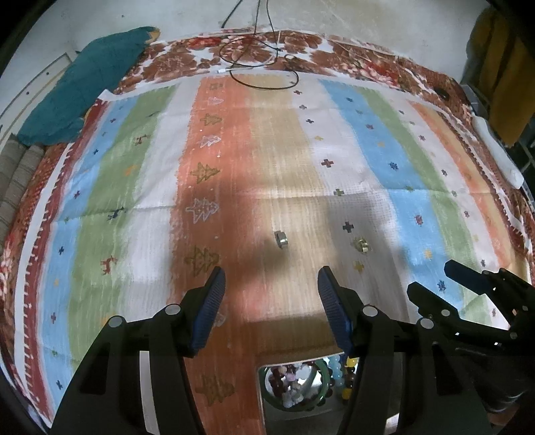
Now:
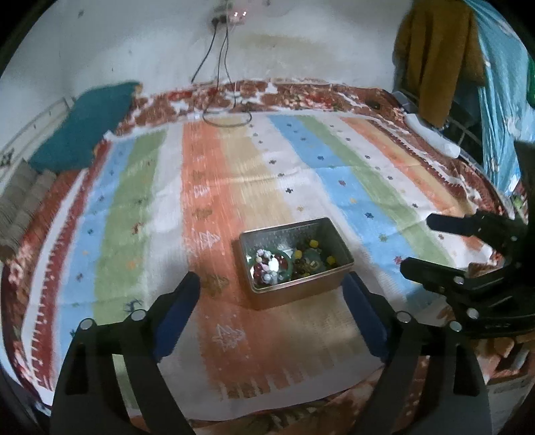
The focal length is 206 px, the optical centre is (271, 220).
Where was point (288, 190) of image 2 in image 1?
[347, 225]
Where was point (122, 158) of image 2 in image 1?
[113, 129]
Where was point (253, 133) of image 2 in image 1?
[300, 105]
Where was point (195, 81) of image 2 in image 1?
[227, 27]
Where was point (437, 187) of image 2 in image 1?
[502, 231]
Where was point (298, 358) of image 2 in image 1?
out of view
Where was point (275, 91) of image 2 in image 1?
[330, 50]
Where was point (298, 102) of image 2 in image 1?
[359, 69]
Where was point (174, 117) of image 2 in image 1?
[192, 69]
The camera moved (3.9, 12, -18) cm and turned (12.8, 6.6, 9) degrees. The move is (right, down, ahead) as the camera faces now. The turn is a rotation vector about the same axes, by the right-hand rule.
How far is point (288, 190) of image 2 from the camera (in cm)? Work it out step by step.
Match in image 1: (347, 225)
Lens distortion: small
With the camera's turn undone = (347, 225) rotated by (-12.8, -6.6, -9) degrees = (326, 261)
Shift in y = 261 - 190 = 71 px
Pixels from centre = 261 - 220 = 41 px
Depth = (focal length * move down - pixels from centre * move ahead) / shift = (206 * 12 - 41 * (-18)) / 71 = (2472 - (-738)) / 71 = 3210 / 71 = 45.2 cm
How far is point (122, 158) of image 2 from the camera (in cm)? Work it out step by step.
Match in image 1: (113, 129)
Lens distortion: too large to triangulate
Depth ~ 50.5 cm
